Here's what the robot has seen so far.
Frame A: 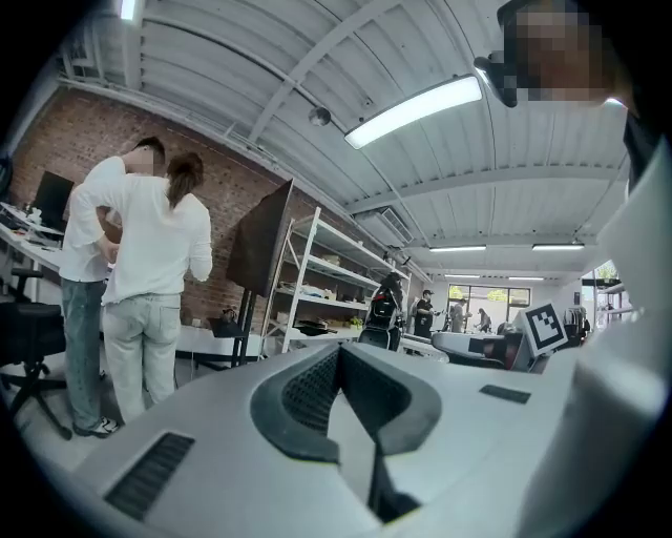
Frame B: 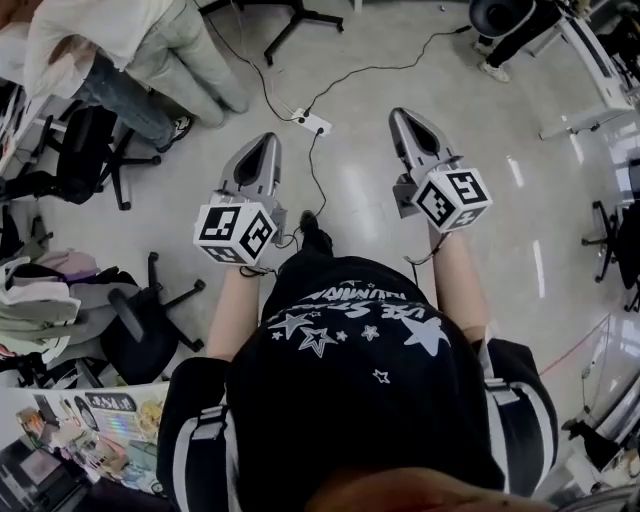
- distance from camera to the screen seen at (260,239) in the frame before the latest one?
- roughly 96 cm
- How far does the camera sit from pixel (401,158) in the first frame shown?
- roughly 168 cm
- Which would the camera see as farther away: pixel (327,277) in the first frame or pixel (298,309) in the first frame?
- pixel (327,277) in the first frame
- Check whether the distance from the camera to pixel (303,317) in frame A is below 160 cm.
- no
